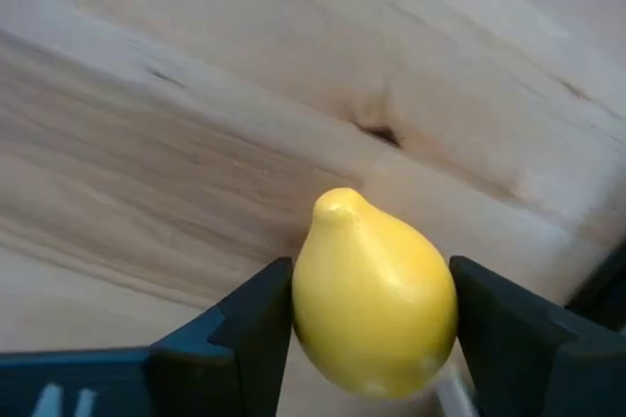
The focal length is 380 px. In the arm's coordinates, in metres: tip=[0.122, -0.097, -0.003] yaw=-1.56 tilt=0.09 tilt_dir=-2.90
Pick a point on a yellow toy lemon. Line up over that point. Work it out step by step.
Yellow toy lemon: pixel (372, 283)
Spot straight below the gripper: (372, 274)
Offset right in the image ≈ -0.002 m
Offset up in the image ≈ 0.012 m, after correcting for the viewing angle (in raw pixels, the point is below the landing spot)
Image right, in the arm's axes = (cos(yaw), sin(yaw)) = (cos(-1.56), sin(-1.56)) = (0.011, -1.000)
Image up, in the arm's axes = (-sin(yaw), cos(yaw)) = (1.000, 0.011)
Move = offset right × image right + offset up × image up = -0.002 × (0.011, -1.000) + 0.012 × (1.000, 0.011) = (0.012, 0.002) m
Goal = tip + move = (0.122, -0.097) + (0.012, 0.002) = (0.134, -0.095) m
Length of the move = √(0.012² + 0.002²) = 0.012 m
Lined up to begin with (within 0.02 m)? 0.012 < 0.02, so yes
